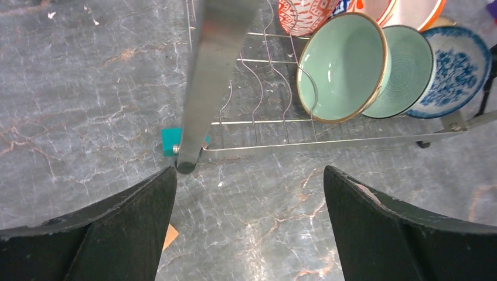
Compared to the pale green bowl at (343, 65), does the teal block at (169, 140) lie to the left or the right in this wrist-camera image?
Left.
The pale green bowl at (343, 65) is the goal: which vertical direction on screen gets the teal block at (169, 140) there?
Up.
